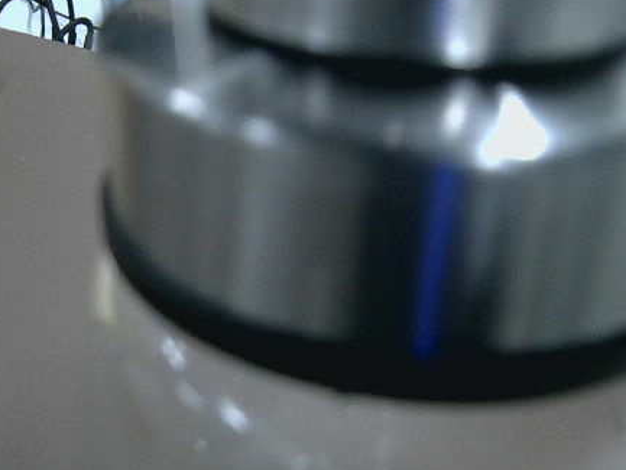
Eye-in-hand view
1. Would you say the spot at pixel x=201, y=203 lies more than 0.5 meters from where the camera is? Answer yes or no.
no
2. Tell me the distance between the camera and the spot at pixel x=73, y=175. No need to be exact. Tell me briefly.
That's 0.42 meters.
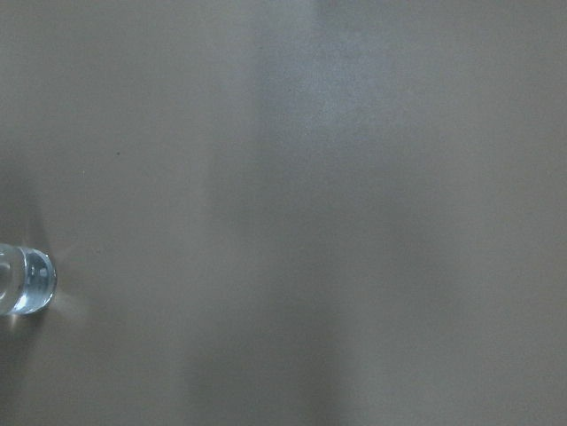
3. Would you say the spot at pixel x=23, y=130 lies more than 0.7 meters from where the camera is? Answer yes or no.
no
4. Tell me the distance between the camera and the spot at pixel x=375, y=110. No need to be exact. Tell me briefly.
That's 0.38 meters.
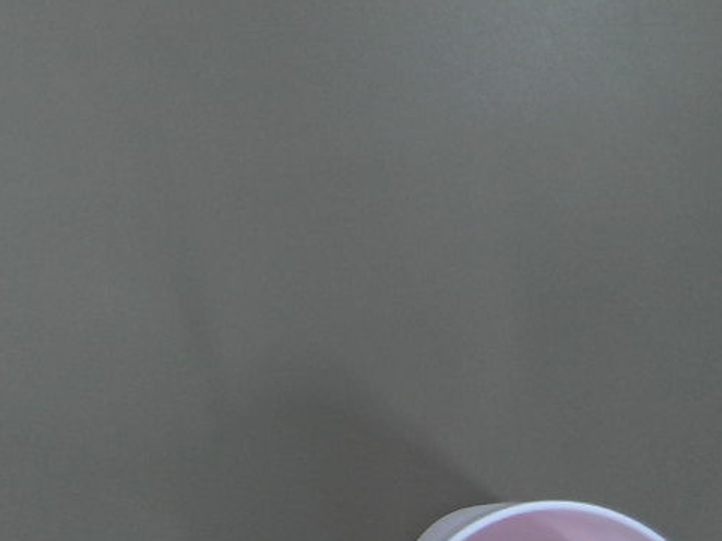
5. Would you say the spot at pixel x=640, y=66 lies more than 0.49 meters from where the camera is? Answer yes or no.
no
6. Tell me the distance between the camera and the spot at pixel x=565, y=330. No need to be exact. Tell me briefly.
That's 0.25 meters.
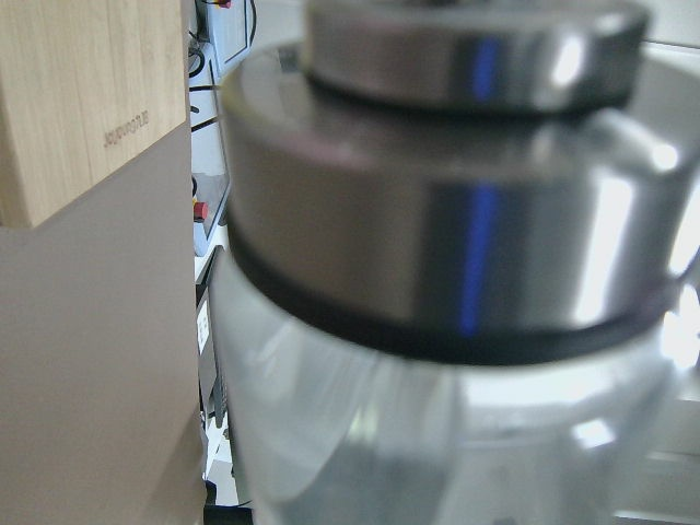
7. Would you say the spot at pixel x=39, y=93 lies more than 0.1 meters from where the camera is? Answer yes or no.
yes
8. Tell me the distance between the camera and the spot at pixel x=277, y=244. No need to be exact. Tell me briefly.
That's 0.32 meters.
